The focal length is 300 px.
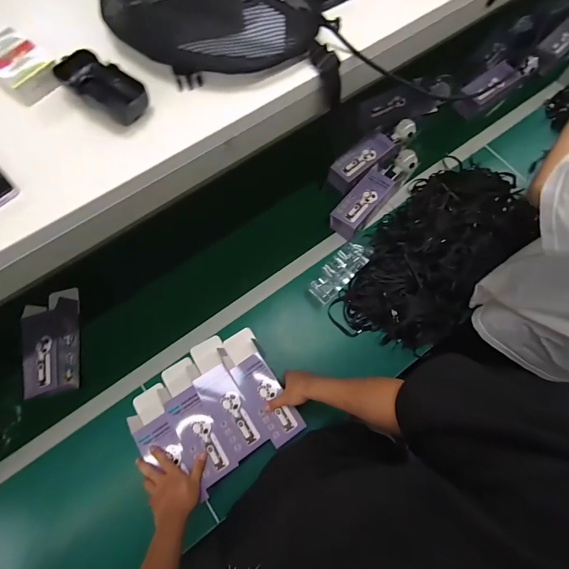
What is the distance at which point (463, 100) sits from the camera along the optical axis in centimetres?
93.7

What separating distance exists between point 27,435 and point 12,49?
0.74 m

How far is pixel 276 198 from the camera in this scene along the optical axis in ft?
3.00

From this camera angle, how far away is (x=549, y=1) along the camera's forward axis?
37.27 inches

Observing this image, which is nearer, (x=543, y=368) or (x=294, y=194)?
(x=543, y=368)

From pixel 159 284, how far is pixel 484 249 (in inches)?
31.54

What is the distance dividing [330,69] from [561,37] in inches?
43.69

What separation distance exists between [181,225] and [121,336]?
32.1 cm

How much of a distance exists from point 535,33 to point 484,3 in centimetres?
83.1

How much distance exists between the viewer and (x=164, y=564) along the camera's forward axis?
45.4 cm

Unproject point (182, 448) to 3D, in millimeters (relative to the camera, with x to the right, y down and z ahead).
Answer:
(-210, 339, 629)

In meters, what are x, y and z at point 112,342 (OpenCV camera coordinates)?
(-0.423, 0.143, 0.748)

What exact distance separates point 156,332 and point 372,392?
57.1cm

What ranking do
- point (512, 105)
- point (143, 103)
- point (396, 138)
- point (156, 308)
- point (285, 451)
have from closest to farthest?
1. point (143, 103)
2. point (285, 451)
3. point (156, 308)
4. point (396, 138)
5. point (512, 105)

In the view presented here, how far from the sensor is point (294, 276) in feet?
2.69

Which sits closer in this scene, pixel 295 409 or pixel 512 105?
pixel 295 409

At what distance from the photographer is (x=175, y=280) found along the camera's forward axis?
32.91 inches

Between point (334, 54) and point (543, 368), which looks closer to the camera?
point (334, 54)

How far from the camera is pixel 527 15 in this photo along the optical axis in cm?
95.9

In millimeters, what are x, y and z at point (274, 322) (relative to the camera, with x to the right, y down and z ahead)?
(-26, 99, 782)

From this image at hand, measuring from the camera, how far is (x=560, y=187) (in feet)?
1.34

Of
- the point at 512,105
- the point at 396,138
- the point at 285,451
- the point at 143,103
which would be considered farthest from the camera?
the point at 512,105

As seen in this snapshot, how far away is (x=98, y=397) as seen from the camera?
713mm
